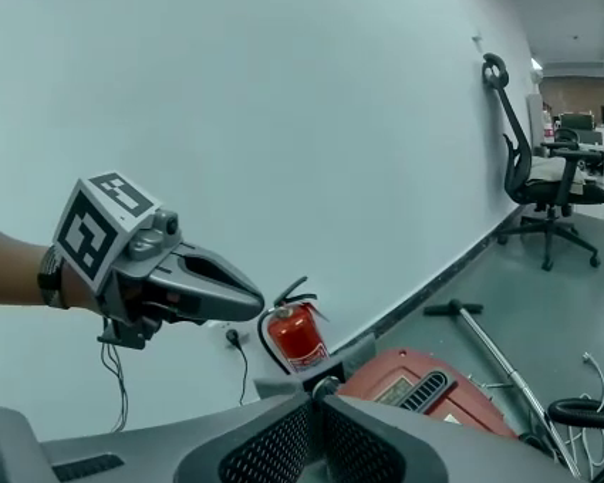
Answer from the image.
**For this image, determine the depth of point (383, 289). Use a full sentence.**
Judging by eye, point (383, 289) is 79.5 cm from the camera.

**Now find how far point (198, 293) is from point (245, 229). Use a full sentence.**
Point (245, 229) and point (198, 293) are 39.9 cm apart.

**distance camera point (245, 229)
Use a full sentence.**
The camera's distance to point (245, 229) comes out to 55.7 cm.

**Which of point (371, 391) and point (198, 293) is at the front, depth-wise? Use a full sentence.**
Weighing point (371, 391) against point (198, 293) for camera distance, the nearer is point (198, 293).

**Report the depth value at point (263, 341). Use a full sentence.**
The camera depth at point (263, 341) is 55.0 cm.

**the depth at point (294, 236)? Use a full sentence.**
The distance between the lens and point (294, 236) is 61.6 cm.

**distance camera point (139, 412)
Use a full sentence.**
Point (139, 412) is at a depth of 46.0 cm.

